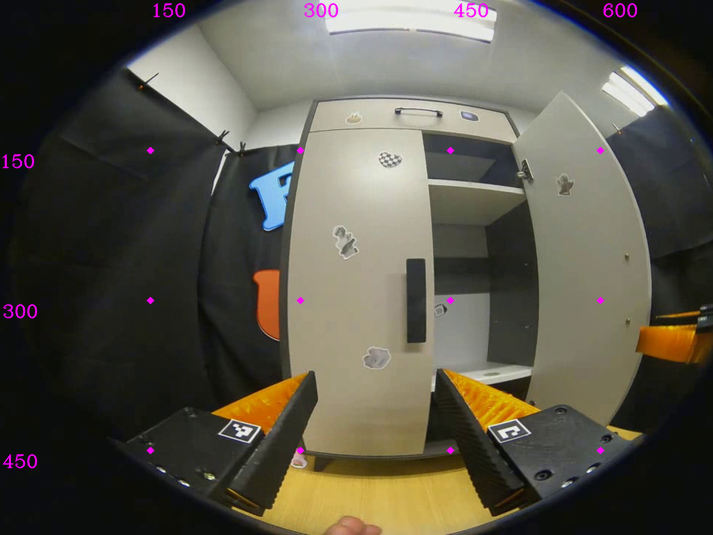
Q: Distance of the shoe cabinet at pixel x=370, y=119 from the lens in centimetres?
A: 41.3 centimeters
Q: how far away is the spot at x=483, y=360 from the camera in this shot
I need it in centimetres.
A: 57.6 centimeters
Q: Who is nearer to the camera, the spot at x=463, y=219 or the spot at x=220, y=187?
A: the spot at x=463, y=219
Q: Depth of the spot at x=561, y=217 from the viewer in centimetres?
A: 27.7 centimeters
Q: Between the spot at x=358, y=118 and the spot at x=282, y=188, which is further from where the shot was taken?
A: the spot at x=282, y=188
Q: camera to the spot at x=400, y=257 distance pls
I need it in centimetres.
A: 36.3 centimeters
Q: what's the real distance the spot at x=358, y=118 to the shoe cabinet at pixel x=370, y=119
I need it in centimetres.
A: 2.6 centimeters
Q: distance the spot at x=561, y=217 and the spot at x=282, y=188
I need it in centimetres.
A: 93.0 centimeters
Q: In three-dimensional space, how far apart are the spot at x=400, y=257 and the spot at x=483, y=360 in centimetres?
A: 49.5 centimeters
